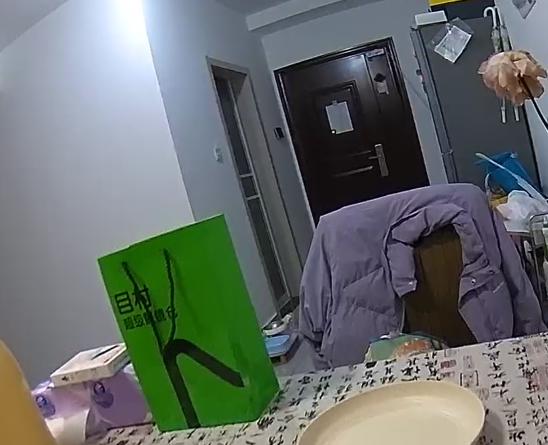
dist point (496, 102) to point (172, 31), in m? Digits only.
2.19

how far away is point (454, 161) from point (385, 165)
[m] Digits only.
1.95

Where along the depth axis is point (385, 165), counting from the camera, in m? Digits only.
4.96

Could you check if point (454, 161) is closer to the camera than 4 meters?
Yes

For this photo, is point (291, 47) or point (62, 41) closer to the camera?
point (62, 41)

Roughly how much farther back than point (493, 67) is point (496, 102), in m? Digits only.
2.33

